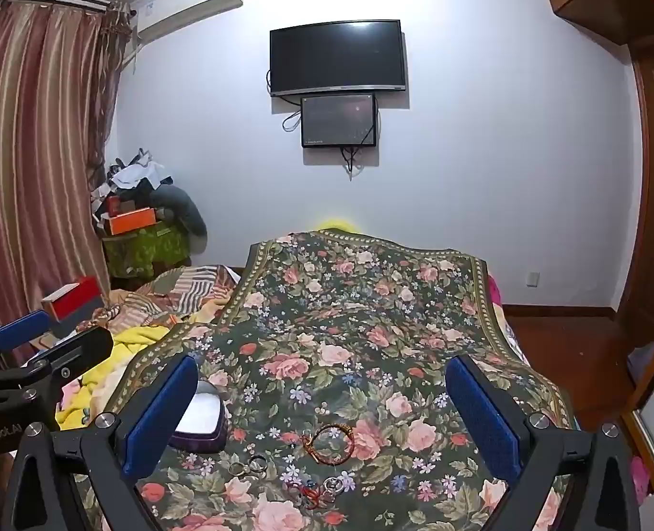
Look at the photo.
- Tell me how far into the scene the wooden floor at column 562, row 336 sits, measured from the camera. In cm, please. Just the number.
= 138
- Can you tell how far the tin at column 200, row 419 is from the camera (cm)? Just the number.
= 30
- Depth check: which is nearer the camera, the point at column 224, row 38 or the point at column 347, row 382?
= point at column 347, row 382
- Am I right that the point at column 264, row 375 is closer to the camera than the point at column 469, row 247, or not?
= Yes.
